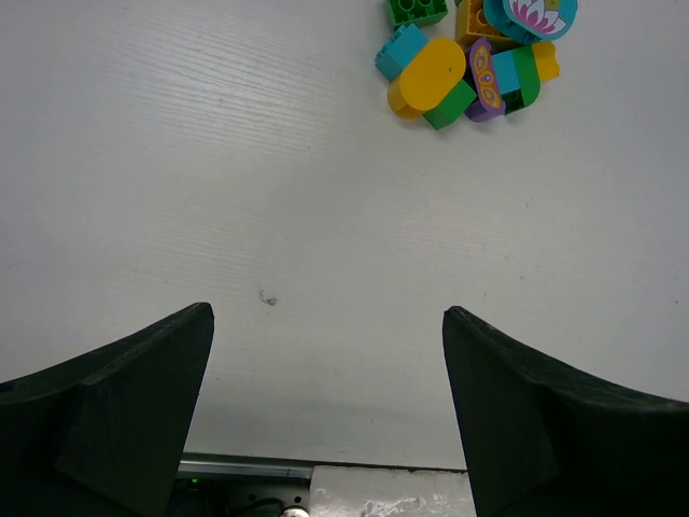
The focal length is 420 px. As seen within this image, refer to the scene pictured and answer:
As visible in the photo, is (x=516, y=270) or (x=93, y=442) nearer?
(x=93, y=442)

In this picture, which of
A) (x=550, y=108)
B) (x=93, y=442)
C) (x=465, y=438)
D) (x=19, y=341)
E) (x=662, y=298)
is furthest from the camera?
(x=662, y=298)

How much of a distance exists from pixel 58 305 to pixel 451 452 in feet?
1.193

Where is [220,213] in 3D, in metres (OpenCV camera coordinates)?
(-0.095, -0.041, 0.334)

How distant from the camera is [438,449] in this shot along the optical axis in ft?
1.299

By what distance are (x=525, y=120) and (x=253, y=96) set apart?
0.241 m

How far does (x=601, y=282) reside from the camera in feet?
1.350

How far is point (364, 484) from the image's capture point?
0.384 meters

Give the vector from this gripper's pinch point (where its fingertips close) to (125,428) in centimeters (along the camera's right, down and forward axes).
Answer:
(-4.1, 1.8, -5.9)

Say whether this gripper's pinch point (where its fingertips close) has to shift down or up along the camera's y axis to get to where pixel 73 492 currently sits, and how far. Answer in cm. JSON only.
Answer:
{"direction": "down", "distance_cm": 2.4}

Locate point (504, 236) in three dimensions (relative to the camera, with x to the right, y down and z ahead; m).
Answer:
(0.151, -0.026, 0.385)

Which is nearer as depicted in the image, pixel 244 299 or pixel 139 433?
pixel 139 433

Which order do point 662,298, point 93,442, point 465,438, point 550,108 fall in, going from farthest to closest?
point 662,298 > point 550,108 > point 465,438 > point 93,442

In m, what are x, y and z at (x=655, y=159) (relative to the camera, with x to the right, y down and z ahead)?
(0.310, -0.103, 0.409)

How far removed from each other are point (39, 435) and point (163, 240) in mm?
282

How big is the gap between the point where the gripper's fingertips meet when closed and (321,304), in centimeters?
21.0

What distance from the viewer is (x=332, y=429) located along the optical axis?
0.372m

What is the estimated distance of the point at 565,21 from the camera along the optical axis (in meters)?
0.315

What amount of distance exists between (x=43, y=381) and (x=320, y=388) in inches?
11.88

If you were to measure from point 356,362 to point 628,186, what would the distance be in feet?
1.029

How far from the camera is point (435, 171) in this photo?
366 millimetres

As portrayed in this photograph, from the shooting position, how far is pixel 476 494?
11.1cm

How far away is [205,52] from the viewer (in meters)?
0.319

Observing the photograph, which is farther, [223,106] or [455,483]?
[455,483]

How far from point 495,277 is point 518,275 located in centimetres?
2.4

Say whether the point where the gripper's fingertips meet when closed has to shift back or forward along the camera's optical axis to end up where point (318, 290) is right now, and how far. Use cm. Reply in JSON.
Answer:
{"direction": "forward", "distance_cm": 20.7}

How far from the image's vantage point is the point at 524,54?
0.338m
